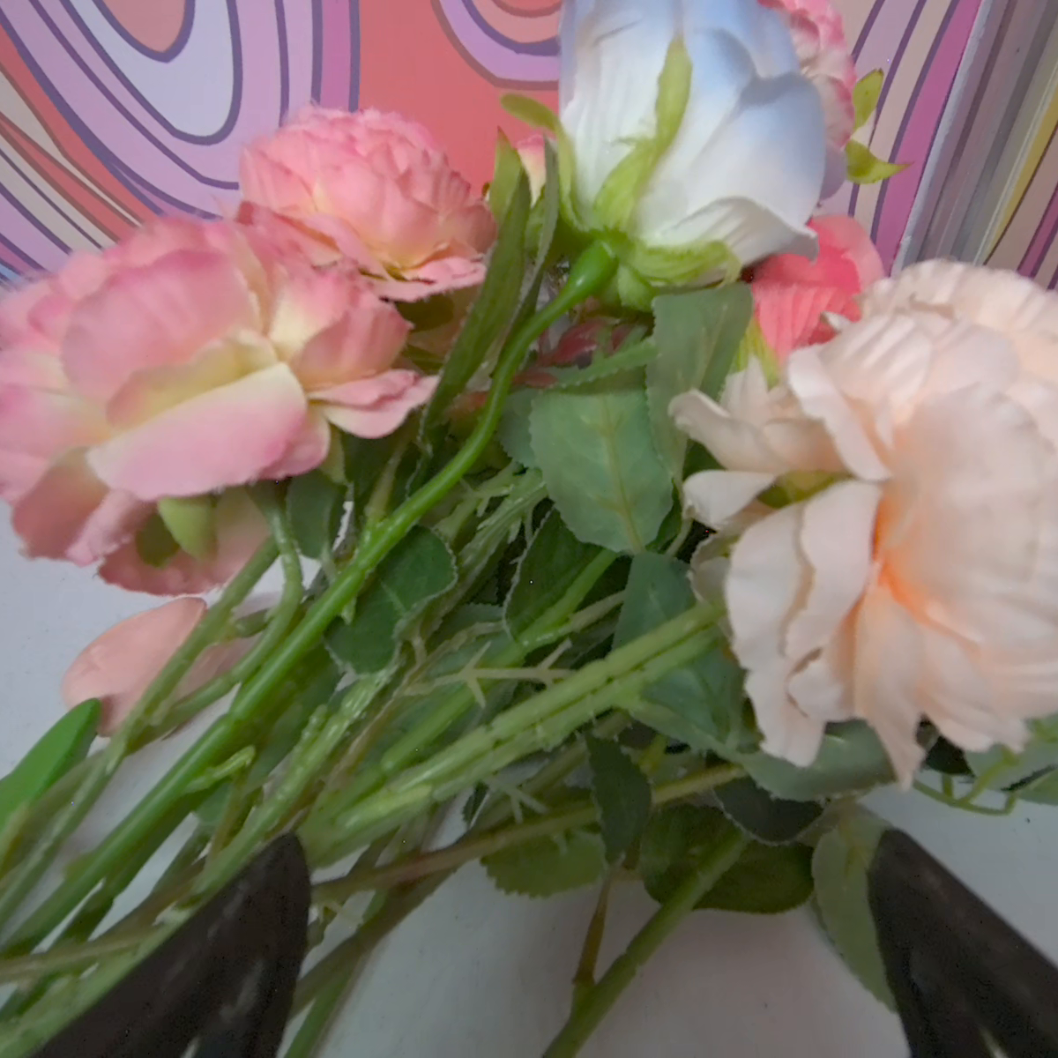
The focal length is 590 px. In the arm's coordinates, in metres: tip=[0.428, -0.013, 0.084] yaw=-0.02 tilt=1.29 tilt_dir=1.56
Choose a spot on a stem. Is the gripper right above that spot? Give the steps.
Stem: at (599, 1001)
Going straight down, the gripper lands at: (578, 953)
Offset right in the picture ≈ 0.004 m
Offset up in the picture ≈ -0.009 m
Picture right, in the arm's axes = (cos(yaw), sin(yaw)) = (cos(-0.02), sin(-0.02)) = (1.000, -0.020)
Picture up, in the arm's axes = (-sin(yaw), cos(yaw)) = (0.020, 1.000)
Move = offset right × picture right + offset up × picture up = 0.004 × (1.000, -0.020) + (-0.009) × (0.020, 1.000) = (0.004, -0.009) m
New position = tip + move = (0.428, -0.013) + (0.004, -0.009) = (0.432, -0.022) m
Length of the move = √(0.004² + (-0.009)²) = 0.010 m
Lined up (within 0.02 m)? 0.010 < 0.02, so yes
